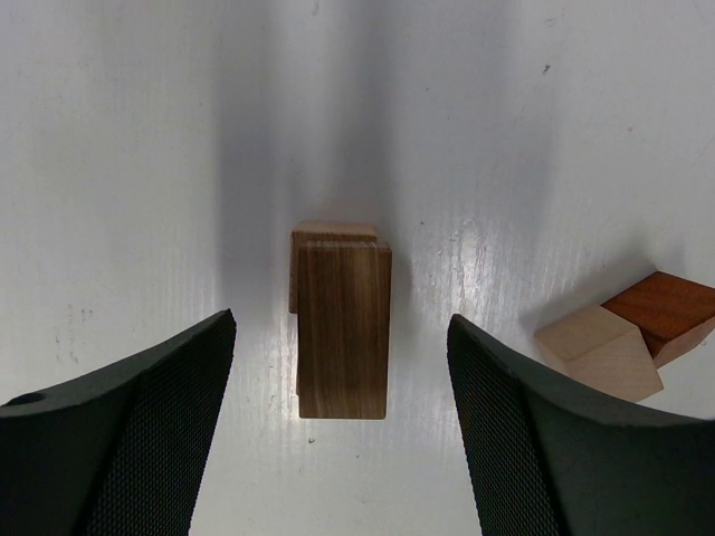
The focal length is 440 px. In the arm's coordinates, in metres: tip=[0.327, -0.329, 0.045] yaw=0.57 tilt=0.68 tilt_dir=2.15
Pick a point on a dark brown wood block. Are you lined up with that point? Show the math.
Dark brown wood block: at (343, 276)
Spot straight below the gripper: (338, 322)
Error right in the image ≈ 0.002 m
Error up in the image ≈ 0.019 m
Image right, in the arm's axes = (cos(yaw), sin(yaw)) = (cos(0.57), sin(0.57)) = (0.842, 0.540)
Image up, in the arm's axes = (-sin(yaw), cos(yaw)) = (-0.540, 0.842)
Move = error right · image right + error up · image up = 0.002 · (0.842, 0.540) + 0.019 · (-0.540, 0.842) = (-0.009, 0.017) m
Goal = tip + move = (0.327, -0.329) + (-0.009, 0.017) = (0.318, -0.312) m
Distance to move = √((-0.009)² + 0.017²) = 0.019 m
Lined up (within 0.02 m)? 0.019 < 0.02, so yes
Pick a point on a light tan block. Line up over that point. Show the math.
Light tan block: at (594, 346)
Spot straight below the gripper: (338, 322)
Error right in the image ≈ 0.095 m
Error up in the image ≈ -0.011 m
Image right, in the arm's axes = (cos(yaw), sin(yaw)) = (cos(0.57), sin(0.57)) = (0.842, 0.540)
Image up, in the arm's axes = (-sin(yaw), cos(yaw)) = (-0.540, 0.842)
Move = error right · image right + error up · image up = 0.095 · (0.842, 0.540) + (-0.011) · (-0.540, 0.842) = (0.086, 0.042) m
Goal = tip + move = (0.327, -0.329) + (0.086, 0.042) = (0.413, -0.287) m
Distance to move = √(0.086² + 0.042²) = 0.096 m
Lined up before the move (within 0.02 m)? 0.096 ≥ 0.02, so no
